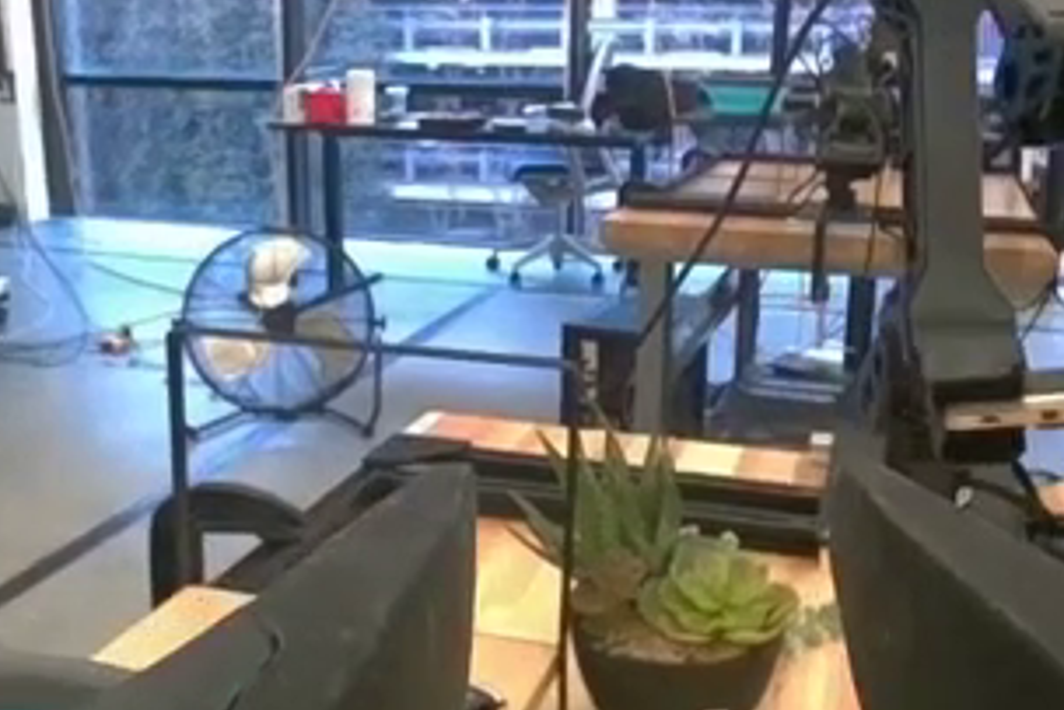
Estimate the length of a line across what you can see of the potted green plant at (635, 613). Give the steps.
Actual size ≈ 9.0 cm
Edge pixels: (581, 662), (721, 536)
Size in pixels = sqrt((721 - 581)^2 + (662 - 536)^2) = 188 px
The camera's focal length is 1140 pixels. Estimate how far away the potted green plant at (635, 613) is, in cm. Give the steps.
Distance = focal length * actual size / size in pixels = 1140 * 9.0 / 188 = 54.6 cm
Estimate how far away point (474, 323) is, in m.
3.895
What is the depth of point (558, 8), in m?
4.492
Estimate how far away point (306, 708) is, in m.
0.061
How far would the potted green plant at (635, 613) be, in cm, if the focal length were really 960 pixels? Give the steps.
Distance = focal length * actual size / size in pixels = 960 * 9.0 / 188 = 46.0 cm
